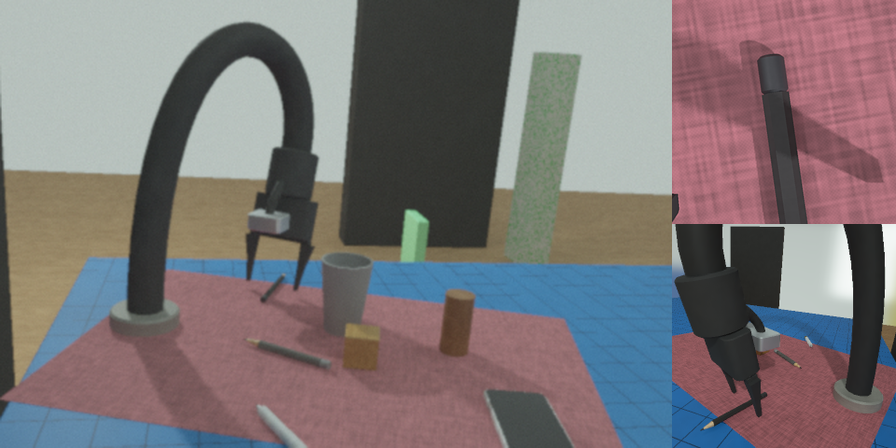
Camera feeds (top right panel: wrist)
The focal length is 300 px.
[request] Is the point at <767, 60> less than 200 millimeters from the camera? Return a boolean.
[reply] True
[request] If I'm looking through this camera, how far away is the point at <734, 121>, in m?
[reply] Approximately 0.105 meters.
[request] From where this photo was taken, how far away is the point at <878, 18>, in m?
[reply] I'd estimate 0.105 meters.
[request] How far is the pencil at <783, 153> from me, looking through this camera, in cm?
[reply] About 9.5 centimeters.
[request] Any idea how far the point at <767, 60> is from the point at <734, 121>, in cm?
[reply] About 2.5 centimeters, straight-line.
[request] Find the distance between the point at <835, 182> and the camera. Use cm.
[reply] It's 10.3 centimeters away.
